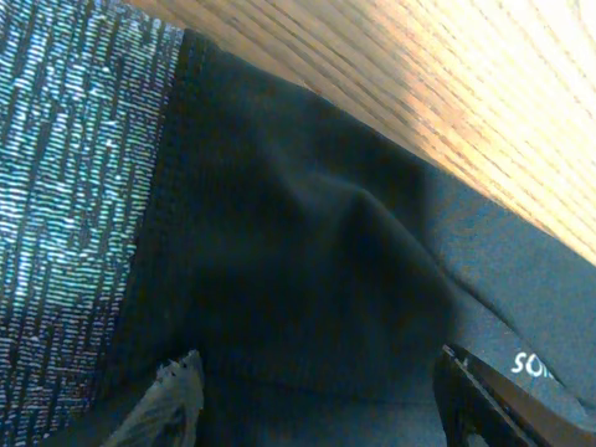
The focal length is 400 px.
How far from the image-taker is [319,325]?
0.362 ft

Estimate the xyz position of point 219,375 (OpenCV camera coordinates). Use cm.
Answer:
(-1.9, 3.8, 10.0)

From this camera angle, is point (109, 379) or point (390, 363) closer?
point (109, 379)

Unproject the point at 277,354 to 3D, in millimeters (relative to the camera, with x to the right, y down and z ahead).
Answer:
(-5, 34, 106)

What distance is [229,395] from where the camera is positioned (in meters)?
0.101

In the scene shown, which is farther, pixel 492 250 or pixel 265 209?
pixel 492 250

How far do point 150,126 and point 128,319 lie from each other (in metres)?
0.045

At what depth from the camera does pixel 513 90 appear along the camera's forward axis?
155mm

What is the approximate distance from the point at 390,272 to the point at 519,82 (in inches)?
3.99

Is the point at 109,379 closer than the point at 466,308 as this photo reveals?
Yes

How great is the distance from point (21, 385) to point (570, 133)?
8.13 inches

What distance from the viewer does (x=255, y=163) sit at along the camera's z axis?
105 mm

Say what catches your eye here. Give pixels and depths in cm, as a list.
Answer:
- red-and-grey knit waistband [30,224]: 8.6 cm
- black stretchy long-legged leggings [328,236]: 11.2 cm

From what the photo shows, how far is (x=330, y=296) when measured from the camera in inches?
4.42

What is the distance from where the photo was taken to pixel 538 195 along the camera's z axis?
0.514 feet

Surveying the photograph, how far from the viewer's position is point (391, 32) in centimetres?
13.4

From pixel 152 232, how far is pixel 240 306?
28 millimetres

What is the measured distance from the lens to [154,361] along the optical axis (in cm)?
9.4
